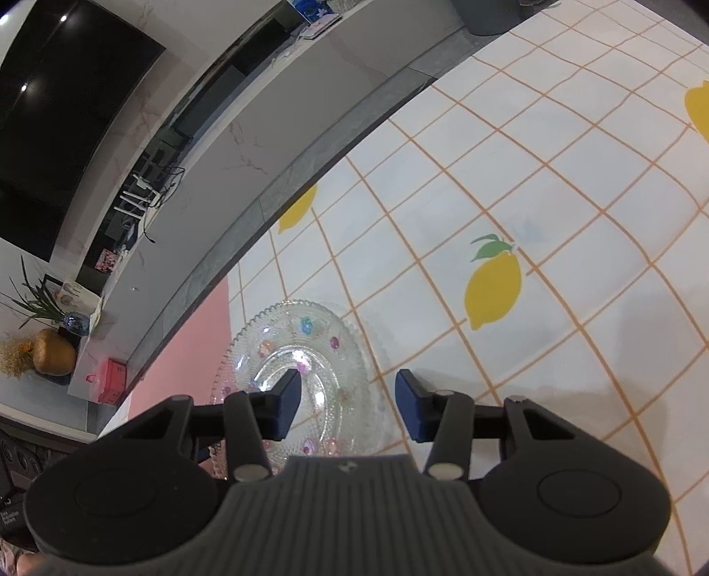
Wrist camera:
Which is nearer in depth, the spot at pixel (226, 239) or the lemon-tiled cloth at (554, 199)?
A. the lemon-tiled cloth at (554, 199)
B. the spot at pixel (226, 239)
A
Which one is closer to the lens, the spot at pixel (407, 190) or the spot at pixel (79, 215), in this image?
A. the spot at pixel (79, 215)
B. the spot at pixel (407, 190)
B
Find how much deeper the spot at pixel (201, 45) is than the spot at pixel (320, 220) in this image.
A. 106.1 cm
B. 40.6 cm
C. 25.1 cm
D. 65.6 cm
D
